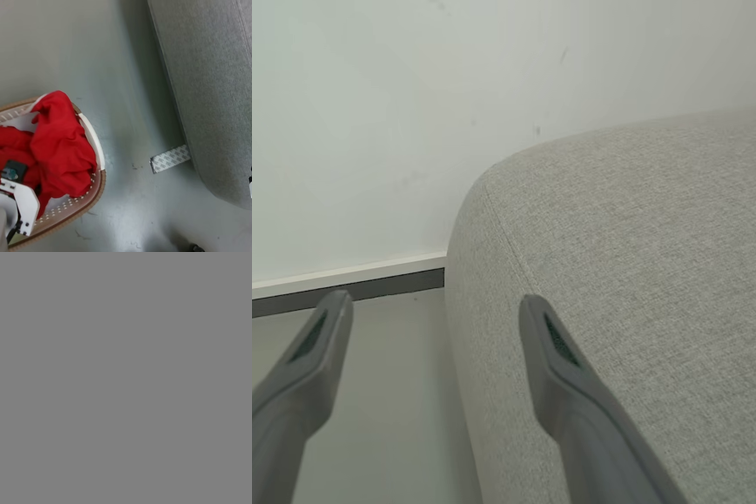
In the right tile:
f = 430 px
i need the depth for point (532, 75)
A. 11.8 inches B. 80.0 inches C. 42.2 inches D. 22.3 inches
D
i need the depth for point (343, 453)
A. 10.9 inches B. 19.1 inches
B
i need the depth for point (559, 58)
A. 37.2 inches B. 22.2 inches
B
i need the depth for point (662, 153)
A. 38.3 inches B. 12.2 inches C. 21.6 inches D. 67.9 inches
B
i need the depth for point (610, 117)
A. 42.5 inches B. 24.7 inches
B
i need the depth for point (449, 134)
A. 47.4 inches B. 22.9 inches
B
